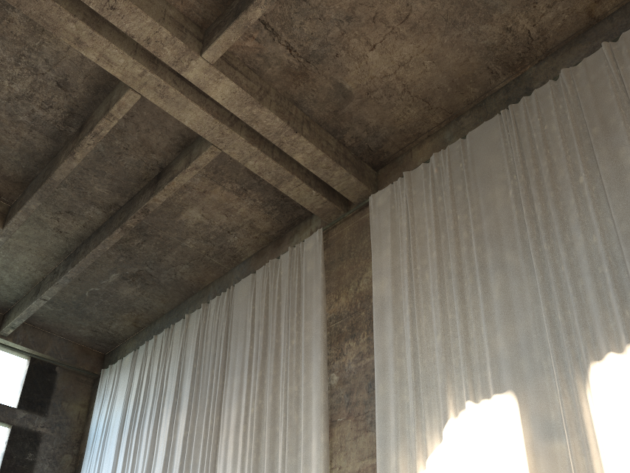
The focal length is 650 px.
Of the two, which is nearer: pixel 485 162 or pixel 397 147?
pixel 485 162

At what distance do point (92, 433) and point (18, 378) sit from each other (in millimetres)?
29318

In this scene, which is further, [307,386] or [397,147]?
[397,147]

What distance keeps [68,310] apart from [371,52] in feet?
30.6

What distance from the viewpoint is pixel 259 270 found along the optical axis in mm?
12461

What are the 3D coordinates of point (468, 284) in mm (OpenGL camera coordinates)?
(1994, -619, -8400)

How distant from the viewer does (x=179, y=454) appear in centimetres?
1144

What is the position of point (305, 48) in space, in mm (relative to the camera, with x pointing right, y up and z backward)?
(-132, 2607, -9694)

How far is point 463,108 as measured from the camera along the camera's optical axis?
1038 cm

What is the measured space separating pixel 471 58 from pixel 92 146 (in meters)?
5.81

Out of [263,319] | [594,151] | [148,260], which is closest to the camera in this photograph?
[594,151]

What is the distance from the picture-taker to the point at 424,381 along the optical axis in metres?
8.09

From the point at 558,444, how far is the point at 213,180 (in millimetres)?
7493

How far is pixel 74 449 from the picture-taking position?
14997 mm

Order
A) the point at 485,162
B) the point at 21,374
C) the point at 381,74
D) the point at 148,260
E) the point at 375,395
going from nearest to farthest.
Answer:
the point at 375,395
the point at 485,162
the point at 381,74
the point at 148,260
the point at 21,374

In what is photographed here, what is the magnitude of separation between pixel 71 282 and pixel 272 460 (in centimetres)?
689

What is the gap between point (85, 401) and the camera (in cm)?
1584

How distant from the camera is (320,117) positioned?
1061cm

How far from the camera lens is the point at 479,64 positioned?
9808mm

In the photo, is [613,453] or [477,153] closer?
[613,453]

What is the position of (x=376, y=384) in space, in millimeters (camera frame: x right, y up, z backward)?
(845, -2022, -8697)

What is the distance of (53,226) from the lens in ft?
41.8

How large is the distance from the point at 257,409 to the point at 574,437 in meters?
5.49
